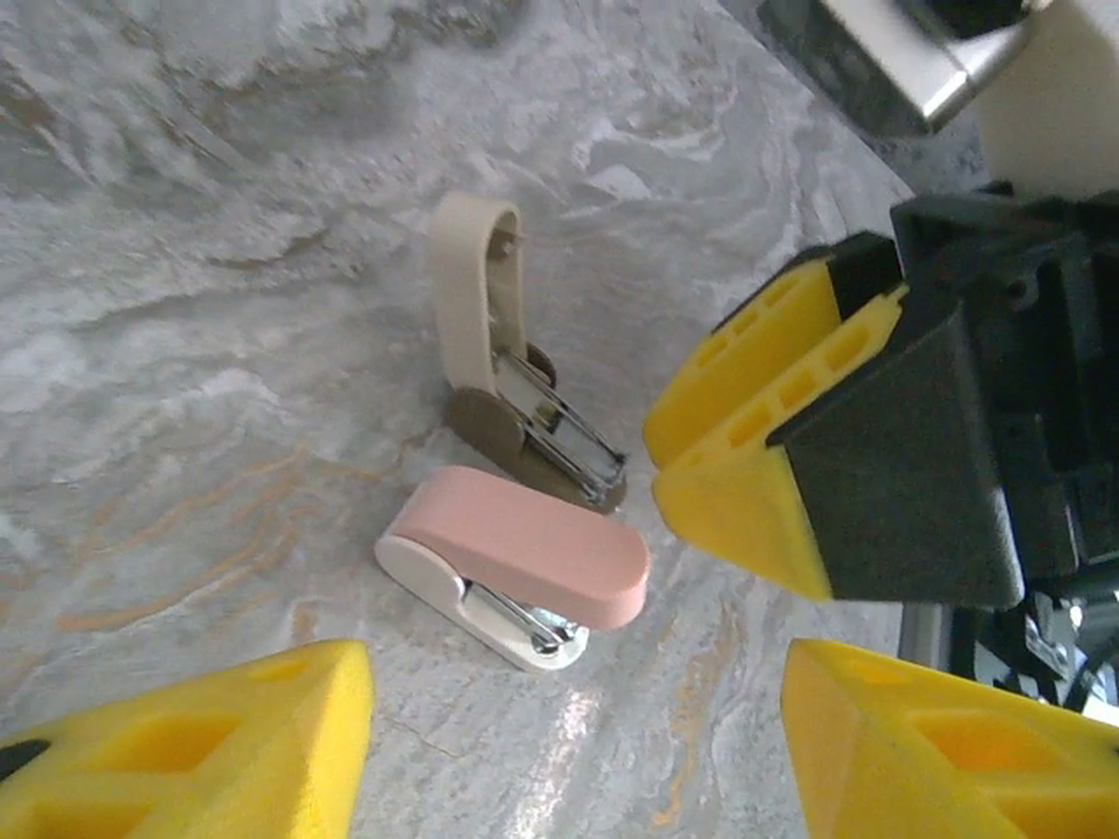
For a two-finger grasp, how wide is the stapler at x=521, y=567? In centimeters, please.
Answer:
roughly 6.1 centimeters
how far away is the stapler at x=521, y=567 from the camera in this shot
In centimeters, please.
Answer:
roughly 16.4 centimeters
